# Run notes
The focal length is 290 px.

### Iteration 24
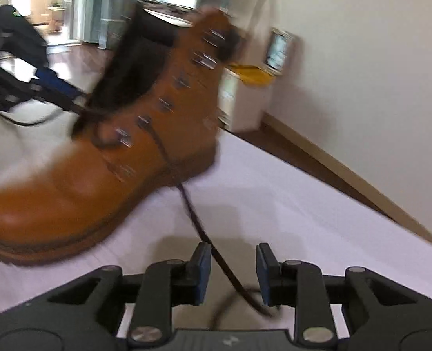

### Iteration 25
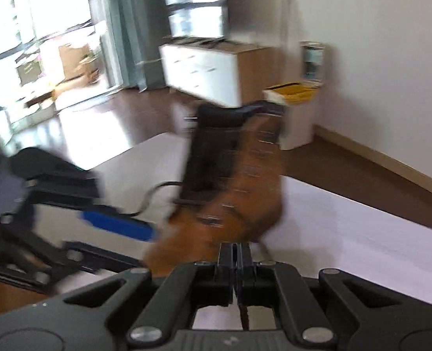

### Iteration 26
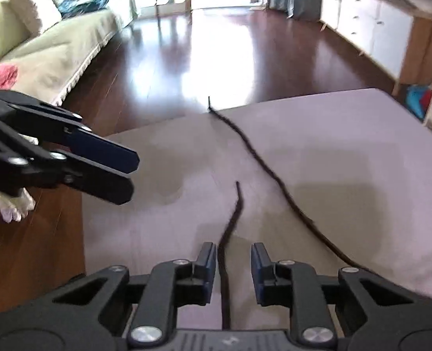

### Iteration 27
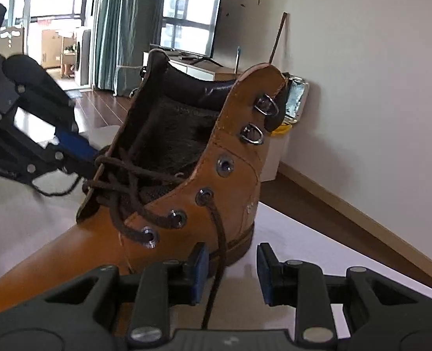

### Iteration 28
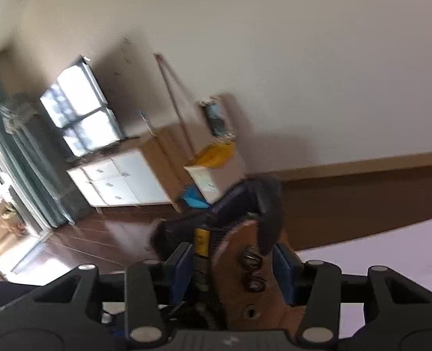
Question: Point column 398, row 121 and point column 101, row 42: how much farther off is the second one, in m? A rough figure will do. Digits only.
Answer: 0.67

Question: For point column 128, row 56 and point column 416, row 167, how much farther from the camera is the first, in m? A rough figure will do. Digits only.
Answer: 0.54

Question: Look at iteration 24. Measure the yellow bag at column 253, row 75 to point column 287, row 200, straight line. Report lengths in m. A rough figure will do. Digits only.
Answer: 1.53

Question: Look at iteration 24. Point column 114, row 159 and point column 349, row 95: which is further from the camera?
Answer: point column 349, row 95

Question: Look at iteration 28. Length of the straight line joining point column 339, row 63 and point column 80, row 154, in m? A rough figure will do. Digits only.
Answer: 2.48

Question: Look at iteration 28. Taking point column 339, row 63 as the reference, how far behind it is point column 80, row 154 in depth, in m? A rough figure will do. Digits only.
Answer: 1.49

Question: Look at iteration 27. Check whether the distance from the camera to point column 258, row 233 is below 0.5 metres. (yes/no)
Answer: yes

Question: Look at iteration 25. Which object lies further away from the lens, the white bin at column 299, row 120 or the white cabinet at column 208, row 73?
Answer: white cabinet

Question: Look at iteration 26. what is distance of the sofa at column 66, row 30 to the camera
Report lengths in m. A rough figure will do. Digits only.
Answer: 1.67

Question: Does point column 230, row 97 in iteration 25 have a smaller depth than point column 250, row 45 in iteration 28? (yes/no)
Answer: no

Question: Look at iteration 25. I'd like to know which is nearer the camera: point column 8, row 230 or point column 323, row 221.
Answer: point column 8, row 230

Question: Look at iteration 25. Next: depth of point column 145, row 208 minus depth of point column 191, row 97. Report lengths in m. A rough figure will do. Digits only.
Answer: -2.42

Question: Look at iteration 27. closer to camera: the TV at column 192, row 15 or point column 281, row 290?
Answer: point column 281, row 290

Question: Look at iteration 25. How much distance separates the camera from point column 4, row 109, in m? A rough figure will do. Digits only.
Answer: 2.81

